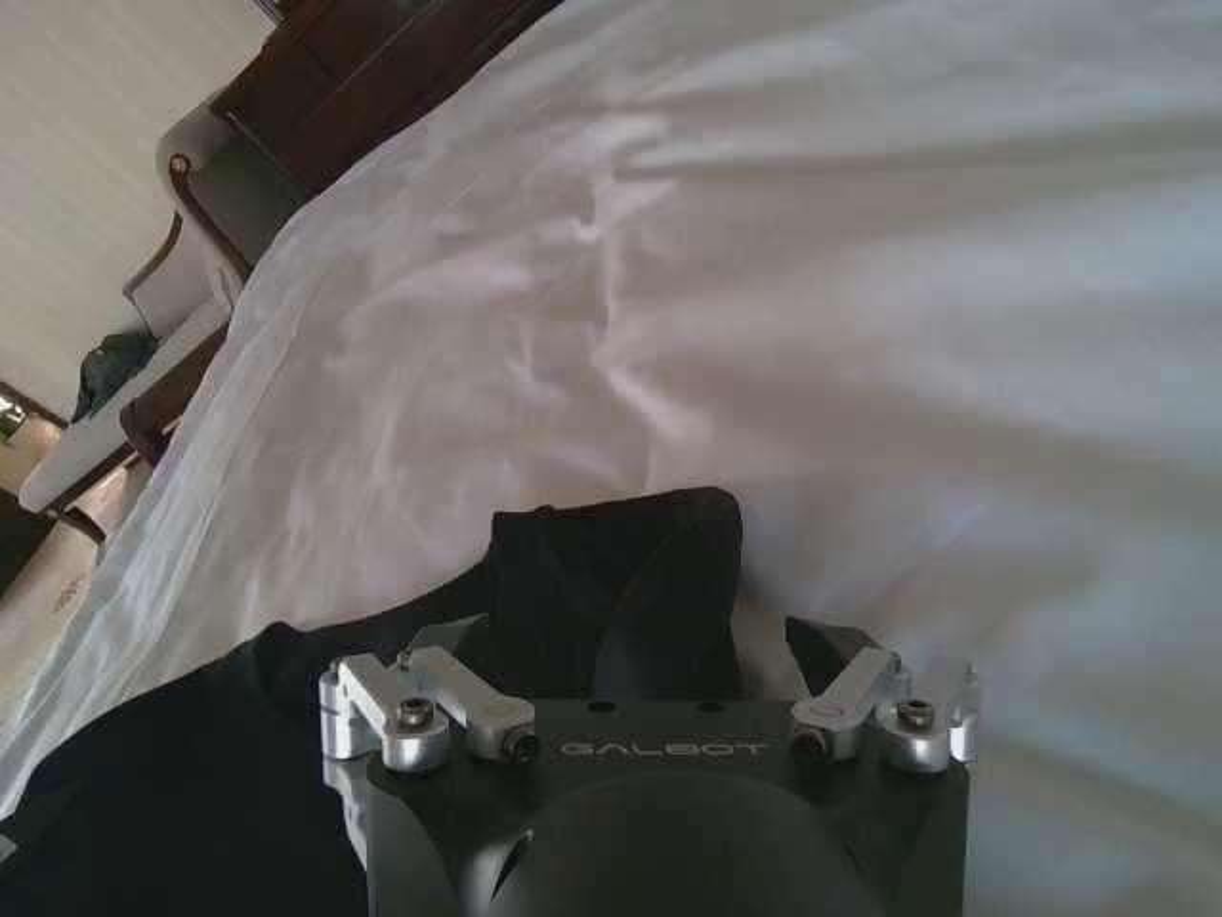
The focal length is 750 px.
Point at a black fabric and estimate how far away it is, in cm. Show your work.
Position in the image: (121, 354)
Opposite edges: (78, 395), (144, 332)
Apparent size = sqrt((144 - 78)^2 + (395 - 332)^2) = 91 px
Actual size ≈ 40.3 cm
Distance from the camera = focal length * actual size / apparent size = 750 * 40.3 / 91 = 332.1 cm
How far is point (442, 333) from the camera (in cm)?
54.9
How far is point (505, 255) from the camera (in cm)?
56.0
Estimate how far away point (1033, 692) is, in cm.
18.4
